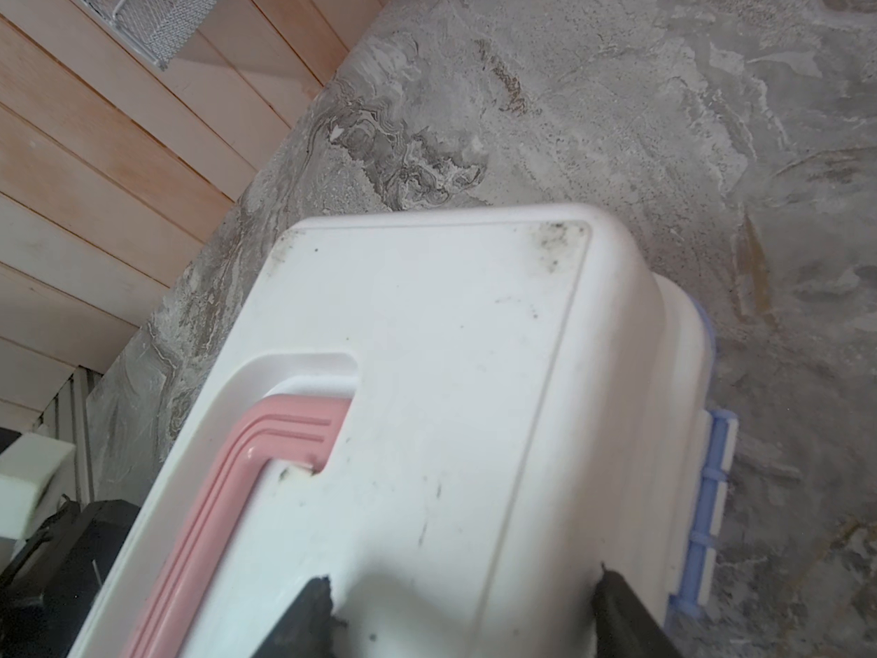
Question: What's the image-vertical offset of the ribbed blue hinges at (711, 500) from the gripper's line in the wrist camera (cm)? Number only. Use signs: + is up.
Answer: 0.3

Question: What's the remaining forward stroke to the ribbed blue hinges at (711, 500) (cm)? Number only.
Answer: 2.2

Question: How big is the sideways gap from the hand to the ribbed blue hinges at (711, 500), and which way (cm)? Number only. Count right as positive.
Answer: 6.4

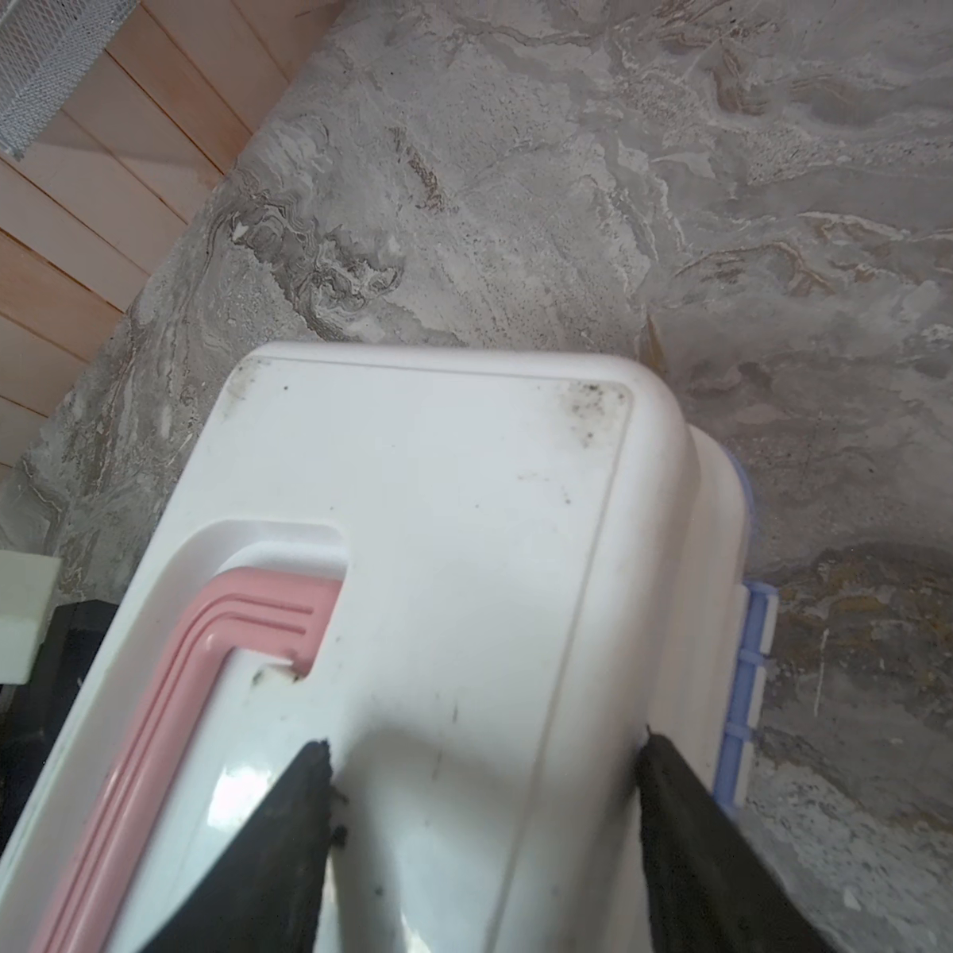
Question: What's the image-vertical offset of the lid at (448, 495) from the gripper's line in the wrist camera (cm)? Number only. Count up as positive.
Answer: 3.5

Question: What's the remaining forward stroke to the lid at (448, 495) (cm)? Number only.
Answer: 3.2

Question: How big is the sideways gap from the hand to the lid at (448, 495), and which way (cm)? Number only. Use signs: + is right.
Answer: -0.4

